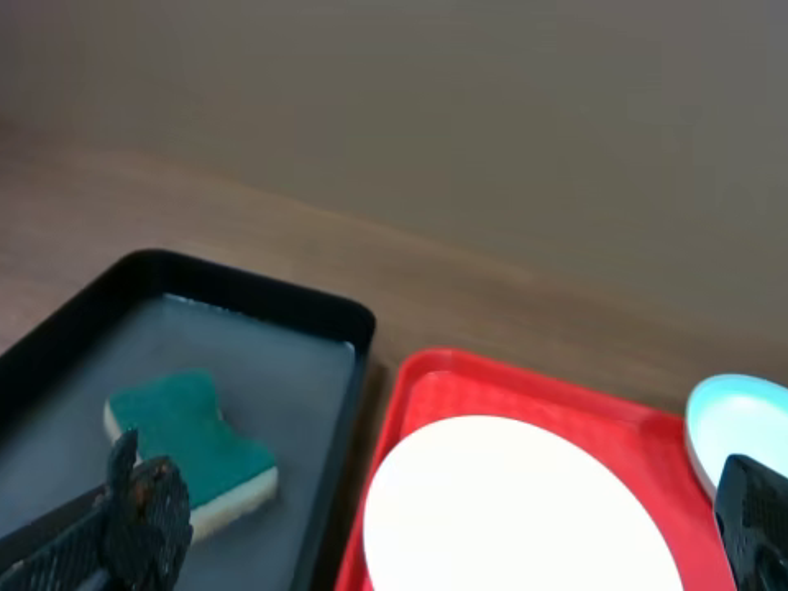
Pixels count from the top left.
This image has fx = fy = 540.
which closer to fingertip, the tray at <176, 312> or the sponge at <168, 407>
sponge

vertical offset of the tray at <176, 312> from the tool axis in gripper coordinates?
down: 11.1 cm

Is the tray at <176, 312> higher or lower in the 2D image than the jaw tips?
higher

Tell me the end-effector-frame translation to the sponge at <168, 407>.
left: 15.5 cm, down: 11.0 cm, forward: 16.2 cm

